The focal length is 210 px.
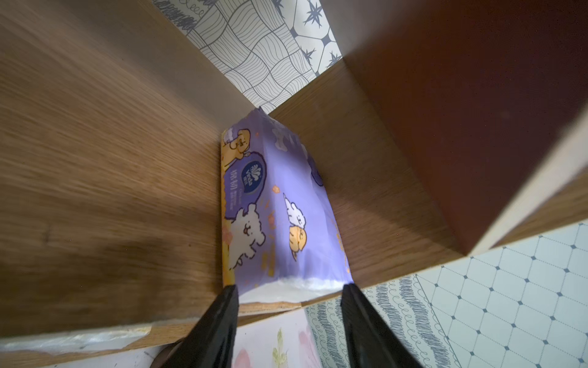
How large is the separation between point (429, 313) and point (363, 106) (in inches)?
18.12

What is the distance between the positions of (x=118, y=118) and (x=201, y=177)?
2.35 inches

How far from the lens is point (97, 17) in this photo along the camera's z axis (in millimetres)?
142

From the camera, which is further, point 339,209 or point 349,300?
point 339,209

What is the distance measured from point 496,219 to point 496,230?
0.075 feet

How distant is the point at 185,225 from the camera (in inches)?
5.10

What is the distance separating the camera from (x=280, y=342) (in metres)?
0.390

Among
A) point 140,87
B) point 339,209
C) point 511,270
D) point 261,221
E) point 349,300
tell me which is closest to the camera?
point 349,300

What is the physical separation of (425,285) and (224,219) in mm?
505

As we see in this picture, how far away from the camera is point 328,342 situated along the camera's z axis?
53.5cm

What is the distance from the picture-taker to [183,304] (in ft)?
0.356

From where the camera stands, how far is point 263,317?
0.216m

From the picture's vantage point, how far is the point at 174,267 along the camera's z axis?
112 millimetres

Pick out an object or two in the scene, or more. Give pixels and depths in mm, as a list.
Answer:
- lavender tissue box [279,207]: 126 mm

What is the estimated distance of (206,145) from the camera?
183 millimetres

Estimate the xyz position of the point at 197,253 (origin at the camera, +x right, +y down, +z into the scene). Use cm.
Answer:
(-5.8, 4.3, 12.8)

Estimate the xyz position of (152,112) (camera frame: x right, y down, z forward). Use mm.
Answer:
(-99, -45, 147)

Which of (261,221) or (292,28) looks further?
(292,28)
